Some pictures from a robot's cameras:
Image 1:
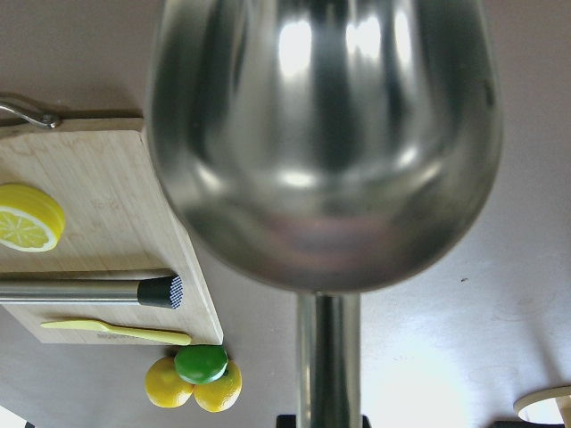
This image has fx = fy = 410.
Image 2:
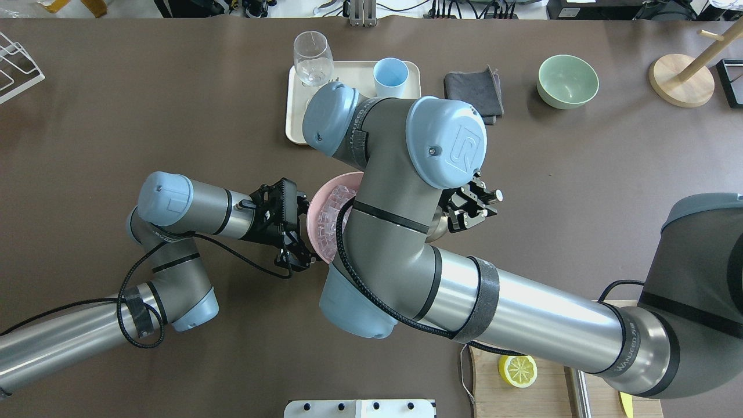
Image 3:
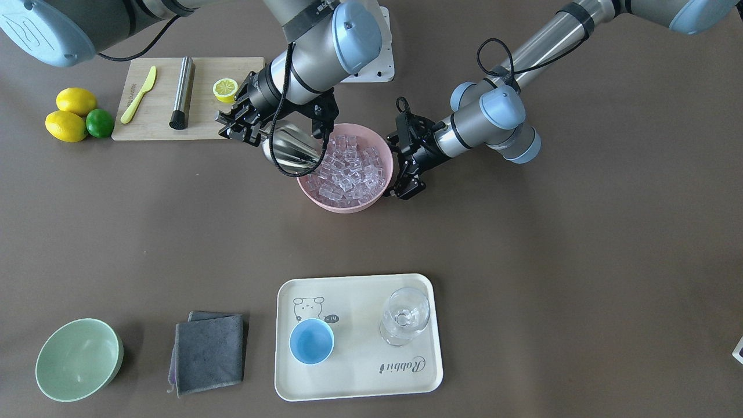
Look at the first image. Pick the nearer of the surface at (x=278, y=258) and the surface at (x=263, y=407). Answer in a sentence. Out of the surface at (x=278, y=258) and the surface at (x=263, y=407), closest to the camera is the surface at (x=278, y=258).
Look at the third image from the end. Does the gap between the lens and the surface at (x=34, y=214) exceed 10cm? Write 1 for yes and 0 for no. 1
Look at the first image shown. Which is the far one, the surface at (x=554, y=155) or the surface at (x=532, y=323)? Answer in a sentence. In terms of distance to the camera, between the surface at (x=554, y=155) and the surface at (x=532, y=323) the larger belongs to the surface at (x=532, y=323).
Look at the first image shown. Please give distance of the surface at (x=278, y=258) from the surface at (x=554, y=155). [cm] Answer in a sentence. In the real scene, the surface at (x=278, y=258) and the surface at (x=554, y=155) are separated by 25.1cm, point to point.
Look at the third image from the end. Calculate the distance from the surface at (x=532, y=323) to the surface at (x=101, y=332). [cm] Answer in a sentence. The surface at (x=101, y=332) lies at a distance from the surface at (x=532, y=323) of about 51.5cm.
